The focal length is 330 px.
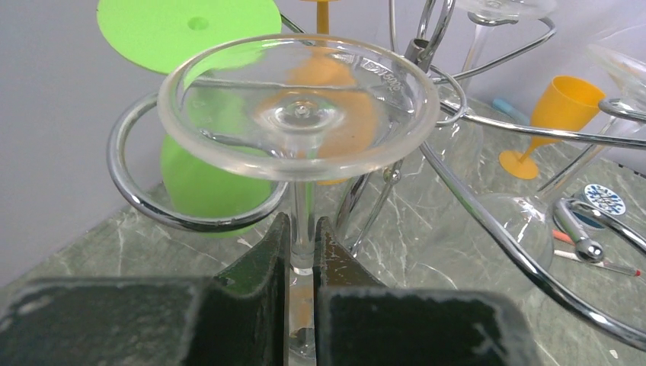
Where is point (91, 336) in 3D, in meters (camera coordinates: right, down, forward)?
(-0.022, 0.014, 0.031)

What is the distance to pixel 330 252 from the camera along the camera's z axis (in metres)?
0.101

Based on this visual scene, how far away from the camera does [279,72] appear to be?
126mm

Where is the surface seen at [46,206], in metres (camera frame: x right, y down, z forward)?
(-0.317, 0.024, 0.374)

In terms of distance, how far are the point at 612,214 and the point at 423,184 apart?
0.265 meters

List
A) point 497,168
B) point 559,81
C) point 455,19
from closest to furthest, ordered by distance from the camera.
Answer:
point 559,81 → point 497,168 → point 455,19

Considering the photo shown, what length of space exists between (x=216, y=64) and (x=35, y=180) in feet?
1.164

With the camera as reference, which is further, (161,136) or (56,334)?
(161,136)

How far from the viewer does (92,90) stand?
353mm

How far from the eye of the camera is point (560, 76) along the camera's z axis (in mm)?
521

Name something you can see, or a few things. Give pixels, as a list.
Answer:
- clear wine glass [293,107]
- orange glass [560,114]

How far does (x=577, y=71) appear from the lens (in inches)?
25.69

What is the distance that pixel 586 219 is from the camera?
49.7 centimetres

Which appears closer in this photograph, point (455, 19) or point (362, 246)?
point (362, 246)

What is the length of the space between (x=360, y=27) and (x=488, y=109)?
1.156ft

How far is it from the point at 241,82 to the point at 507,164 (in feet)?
2.051

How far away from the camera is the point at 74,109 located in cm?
34.7

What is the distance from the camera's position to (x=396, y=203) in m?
0.522
